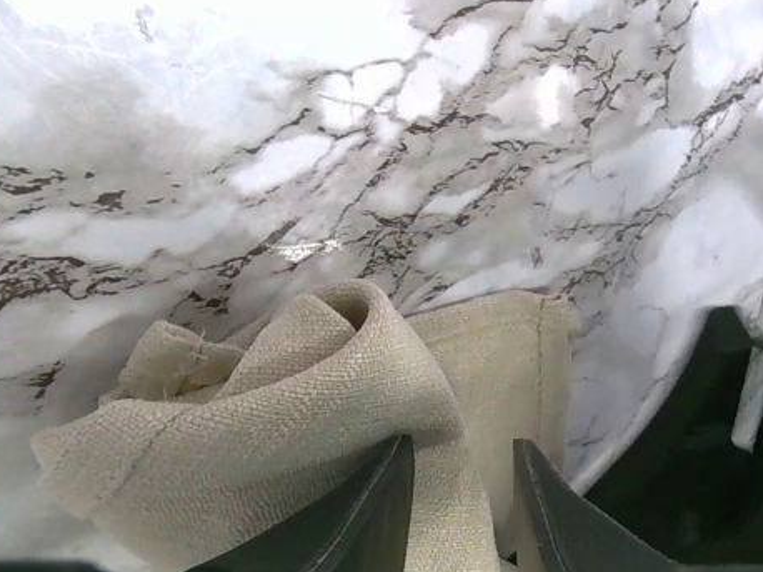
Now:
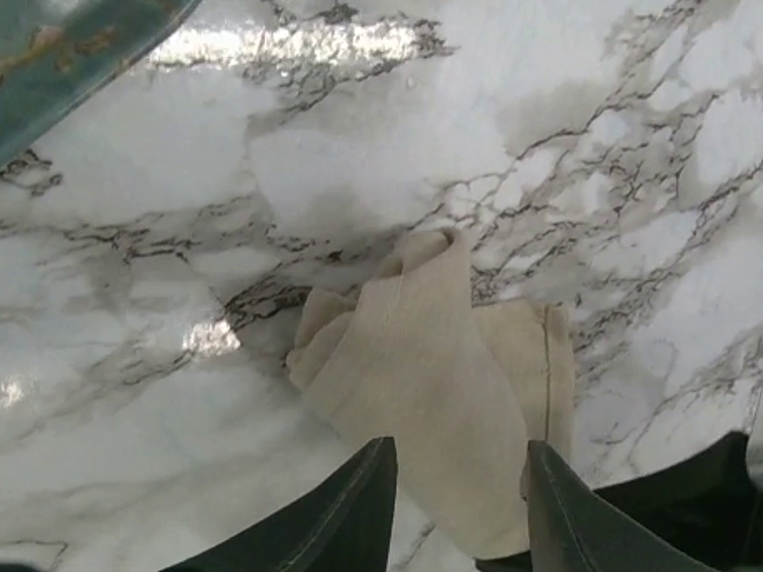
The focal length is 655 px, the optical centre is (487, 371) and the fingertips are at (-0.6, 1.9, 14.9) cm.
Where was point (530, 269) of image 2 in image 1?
[463, 213]
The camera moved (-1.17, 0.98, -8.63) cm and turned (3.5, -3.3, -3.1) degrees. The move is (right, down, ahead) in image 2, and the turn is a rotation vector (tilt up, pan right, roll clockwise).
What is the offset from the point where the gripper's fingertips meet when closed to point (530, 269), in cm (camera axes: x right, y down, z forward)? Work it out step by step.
In image 1: (463, 213)
Lens distortion: small
Without the rotation = (463, 213) rotated by (-3.5, 3.3, 3.1) degrees = (508, 255)
Shift in x = 508 - 530 = -22 px
Pixels from centre = 508 - 487 = 21 px
Depth = (focal length * move right - pixels from centre * move ahead) / shift = (655 * (-1.17) - 21 * (-8.63)) / (-22) = (-766.35 - (-181.23)) / (-22) = -585.12 / (-22) = 26.6 cm
Right of the camera = (x - centre x) * depth / focal length = (530 - 487) * 26.6 / 655 = 1.7 cm
Down from the camera = (y - centre y) * depth / focal length = (269 - 371) * 26.6 / 655 = -4.1 cm
Offset = (right, down, depth) - fingertips = (1.7, -4.1, 26.6) - (-0.6, 1.9, 14.9) = (2.3, -6.0, 11.7) cm
Between the fingers? no
